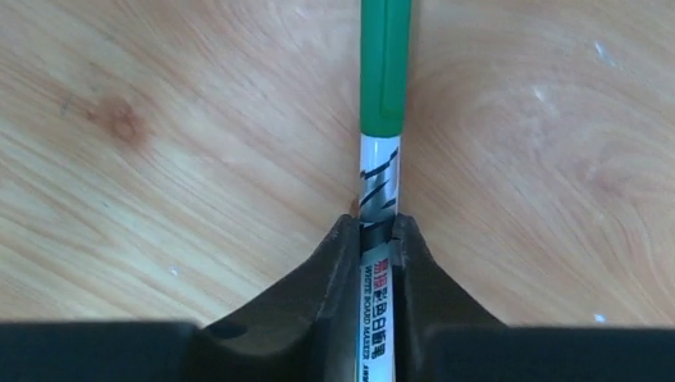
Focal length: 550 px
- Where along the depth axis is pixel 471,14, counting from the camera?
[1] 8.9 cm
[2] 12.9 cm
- [2] 12.9 cm
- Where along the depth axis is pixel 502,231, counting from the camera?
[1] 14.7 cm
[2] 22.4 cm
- [1] 14.7 cm
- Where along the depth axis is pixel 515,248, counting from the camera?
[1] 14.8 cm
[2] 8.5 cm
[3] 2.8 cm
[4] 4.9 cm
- [1] 14.8 cm
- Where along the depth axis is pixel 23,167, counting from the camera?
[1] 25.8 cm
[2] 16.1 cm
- [2] 16.1 cm
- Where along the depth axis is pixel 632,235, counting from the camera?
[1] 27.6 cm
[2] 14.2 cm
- [2] 14.2 cm
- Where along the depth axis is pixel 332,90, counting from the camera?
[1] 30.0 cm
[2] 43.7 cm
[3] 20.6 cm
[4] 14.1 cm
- [4] 14.1 cm
